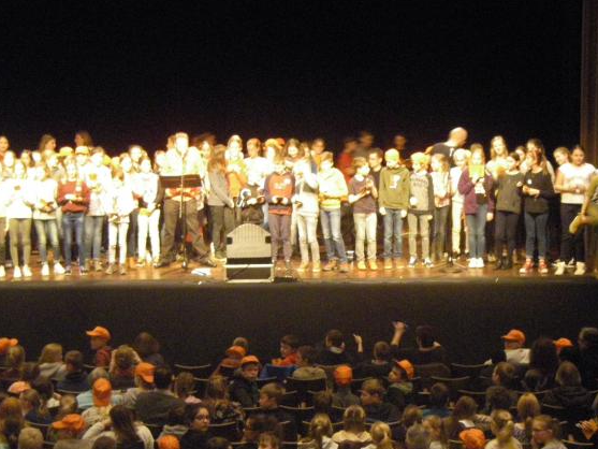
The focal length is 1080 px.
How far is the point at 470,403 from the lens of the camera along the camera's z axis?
31.7ft

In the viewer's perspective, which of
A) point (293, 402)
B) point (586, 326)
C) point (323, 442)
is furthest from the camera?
point (586, 326)

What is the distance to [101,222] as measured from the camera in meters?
15.4

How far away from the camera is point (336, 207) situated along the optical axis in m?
15.0

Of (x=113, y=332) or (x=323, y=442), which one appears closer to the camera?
(x=323, y=442)

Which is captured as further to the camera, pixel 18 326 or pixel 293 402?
pixel 18 326

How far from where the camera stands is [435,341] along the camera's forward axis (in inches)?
547

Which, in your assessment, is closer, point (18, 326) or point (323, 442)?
point (323, 442)

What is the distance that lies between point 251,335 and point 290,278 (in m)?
0.92

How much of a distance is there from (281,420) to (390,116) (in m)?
10.4

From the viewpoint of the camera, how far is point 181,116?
1978cm

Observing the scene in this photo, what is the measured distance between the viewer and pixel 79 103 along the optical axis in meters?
19.8

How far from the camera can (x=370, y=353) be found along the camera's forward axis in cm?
1426

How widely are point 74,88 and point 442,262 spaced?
8093 millimetres

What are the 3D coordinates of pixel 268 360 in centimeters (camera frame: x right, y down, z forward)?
(-40, 181, 1433)

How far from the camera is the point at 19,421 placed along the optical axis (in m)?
9.02

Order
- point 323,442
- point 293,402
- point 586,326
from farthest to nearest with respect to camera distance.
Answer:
1. point 586,326
2. point 293,402
3. point 323,442

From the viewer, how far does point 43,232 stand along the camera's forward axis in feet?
50.3

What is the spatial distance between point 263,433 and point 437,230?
288 inches

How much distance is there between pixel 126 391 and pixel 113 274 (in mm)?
4532

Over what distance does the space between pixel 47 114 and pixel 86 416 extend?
10892mm

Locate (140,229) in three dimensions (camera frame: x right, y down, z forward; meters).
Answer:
(-2.30, 0.07, 15.60)

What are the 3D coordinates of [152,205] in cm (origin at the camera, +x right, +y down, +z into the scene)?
(-209, -27, 1537)
